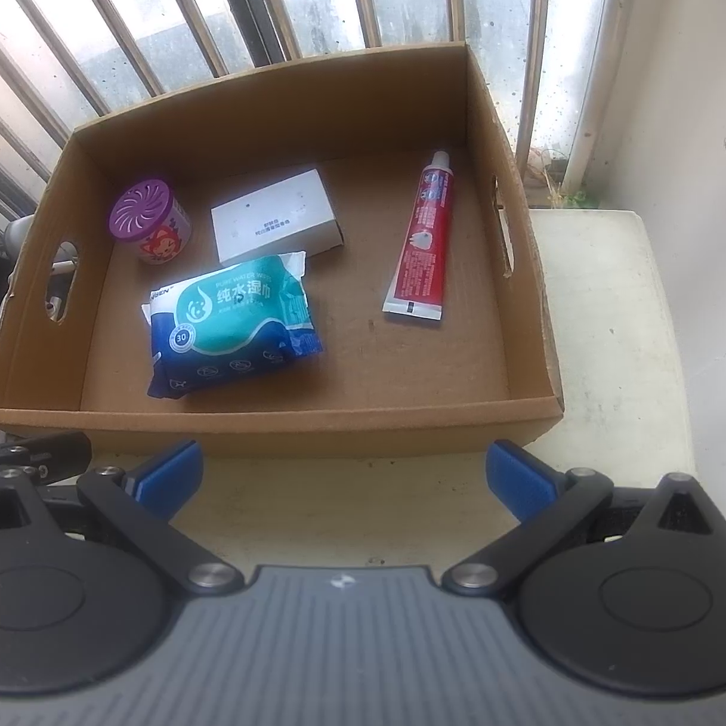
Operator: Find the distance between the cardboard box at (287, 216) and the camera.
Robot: 13.6 inches.
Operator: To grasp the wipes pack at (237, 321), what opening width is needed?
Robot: 3.0 inches.
